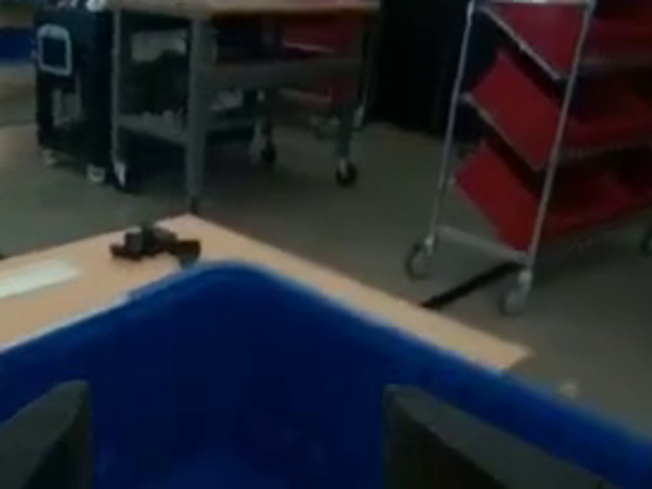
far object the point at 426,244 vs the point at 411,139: the point at 411,139
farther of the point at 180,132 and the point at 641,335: the point at 180,132
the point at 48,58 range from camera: 3.97 m
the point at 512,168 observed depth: 3.50 m
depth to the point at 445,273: 3.41 m
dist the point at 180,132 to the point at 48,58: 0.95 m
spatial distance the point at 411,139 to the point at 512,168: 2.15 m
